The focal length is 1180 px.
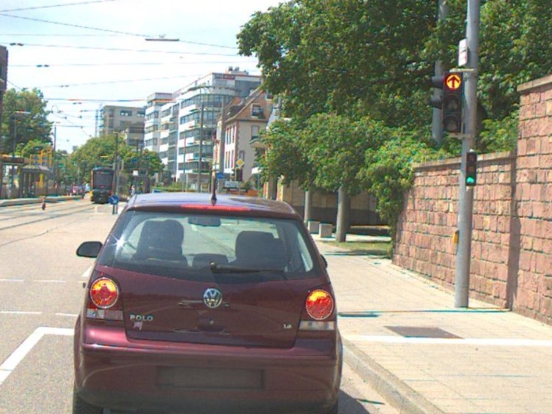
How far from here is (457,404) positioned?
8.36 metres

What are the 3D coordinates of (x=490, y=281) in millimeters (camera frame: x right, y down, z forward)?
(3166, 1039, 17752)

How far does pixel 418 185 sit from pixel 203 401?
1688 cm

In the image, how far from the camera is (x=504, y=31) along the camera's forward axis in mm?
23859

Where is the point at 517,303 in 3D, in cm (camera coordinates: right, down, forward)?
(325, 124, 1624)

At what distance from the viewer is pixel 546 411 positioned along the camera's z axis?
8088 millimetres

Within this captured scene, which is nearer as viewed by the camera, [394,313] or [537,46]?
[394,313]

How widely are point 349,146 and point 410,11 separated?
52.1 feet

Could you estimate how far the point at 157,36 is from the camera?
59.5 m

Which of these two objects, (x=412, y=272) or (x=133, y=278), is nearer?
(x=133, y=278)

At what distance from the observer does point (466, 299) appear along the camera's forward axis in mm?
16661

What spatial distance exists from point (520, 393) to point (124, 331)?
11.1 ft

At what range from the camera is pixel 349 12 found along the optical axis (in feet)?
89.7

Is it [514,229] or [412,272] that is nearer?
[514,229]

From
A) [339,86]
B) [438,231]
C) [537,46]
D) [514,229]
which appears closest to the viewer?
[514,229]

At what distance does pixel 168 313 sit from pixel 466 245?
1040 cm

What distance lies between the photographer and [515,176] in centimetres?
1674

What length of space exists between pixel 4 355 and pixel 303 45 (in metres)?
19.2

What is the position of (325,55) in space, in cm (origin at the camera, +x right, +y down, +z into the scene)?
(114, -335, 2755)

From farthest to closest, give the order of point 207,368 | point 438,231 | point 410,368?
point 438,231 → point 410,368 → point 207,368

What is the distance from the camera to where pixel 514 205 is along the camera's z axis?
54.7 feet

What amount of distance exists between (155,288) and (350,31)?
2176 cm

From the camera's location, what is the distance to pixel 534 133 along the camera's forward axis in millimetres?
15813
